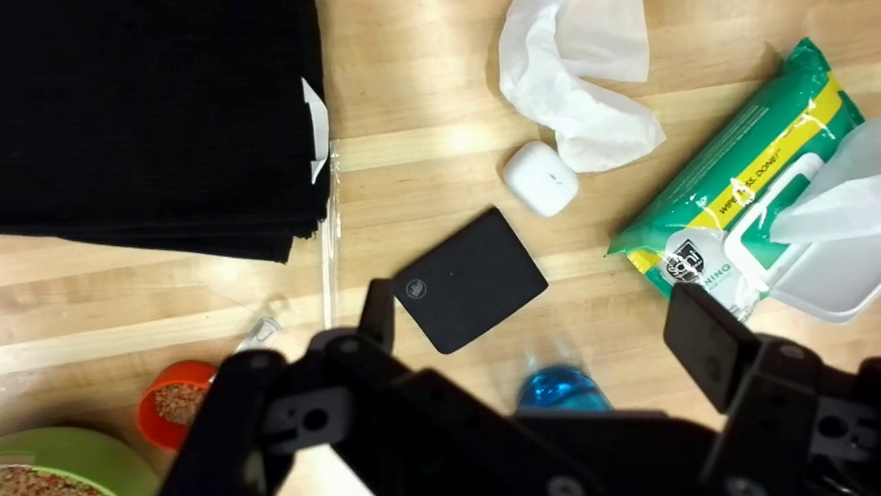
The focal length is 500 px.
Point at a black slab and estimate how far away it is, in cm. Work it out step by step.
Location: (475, 283)
Edges: (415, 320), (523, 245)
Span in pixels = √((523 − 415)² + (320 − 245)²) = 131 px
Physical span ≈ 11.8 cm
Distance = focal length × physical span / span in pixels = 500 × 11.8 / 131 = 45.0 cm
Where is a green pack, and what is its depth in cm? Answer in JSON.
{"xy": [736, 182], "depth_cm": 41.3}
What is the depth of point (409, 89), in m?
0.408
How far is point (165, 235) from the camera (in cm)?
41.0
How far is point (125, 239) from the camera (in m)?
0.408
